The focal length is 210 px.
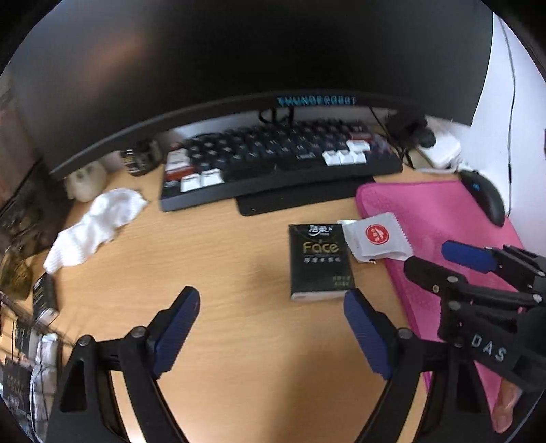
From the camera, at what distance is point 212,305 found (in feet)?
0.516

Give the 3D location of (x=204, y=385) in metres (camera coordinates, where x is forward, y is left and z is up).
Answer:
(0.118, 0.048, -0.115)

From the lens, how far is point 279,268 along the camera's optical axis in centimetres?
17.6

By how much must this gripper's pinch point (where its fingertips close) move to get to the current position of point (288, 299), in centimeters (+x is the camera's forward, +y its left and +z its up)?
(2.9, -1.4, -1.9)

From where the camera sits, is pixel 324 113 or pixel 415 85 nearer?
pixel 415 85

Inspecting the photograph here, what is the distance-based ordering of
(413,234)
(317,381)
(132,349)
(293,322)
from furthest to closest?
(413,234), (293,322), (317,381), (132,349)

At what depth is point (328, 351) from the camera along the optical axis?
132 millimetres

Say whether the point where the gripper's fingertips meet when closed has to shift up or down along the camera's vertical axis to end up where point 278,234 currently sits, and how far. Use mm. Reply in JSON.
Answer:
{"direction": "up", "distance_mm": 32}

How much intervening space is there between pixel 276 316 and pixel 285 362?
37 mm

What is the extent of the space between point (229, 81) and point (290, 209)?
0.447 feet

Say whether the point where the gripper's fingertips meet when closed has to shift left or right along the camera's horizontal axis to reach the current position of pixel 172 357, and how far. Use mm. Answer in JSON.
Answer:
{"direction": "left", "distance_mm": 41}

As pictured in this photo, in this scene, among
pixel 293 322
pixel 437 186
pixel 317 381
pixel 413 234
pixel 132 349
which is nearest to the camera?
pixel 132 349

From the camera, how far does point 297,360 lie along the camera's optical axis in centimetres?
13.0

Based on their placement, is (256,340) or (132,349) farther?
(256,340)

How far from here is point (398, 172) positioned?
0.247 meters

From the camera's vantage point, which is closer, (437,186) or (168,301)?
(168,301)

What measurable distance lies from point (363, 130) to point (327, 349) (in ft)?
0.933

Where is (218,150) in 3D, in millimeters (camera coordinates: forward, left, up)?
(238, 64, 99)

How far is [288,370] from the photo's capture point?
0.126 metres

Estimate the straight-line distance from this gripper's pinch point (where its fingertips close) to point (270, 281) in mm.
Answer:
39

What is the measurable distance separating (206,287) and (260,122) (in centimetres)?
25.5

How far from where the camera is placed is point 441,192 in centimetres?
22.1

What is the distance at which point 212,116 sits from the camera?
14.4 centimetres

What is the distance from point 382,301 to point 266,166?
17.7 cm

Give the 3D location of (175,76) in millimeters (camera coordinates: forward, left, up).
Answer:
(108, 68, 112)

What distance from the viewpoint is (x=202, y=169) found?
22.1 cm

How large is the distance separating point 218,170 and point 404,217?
213mm
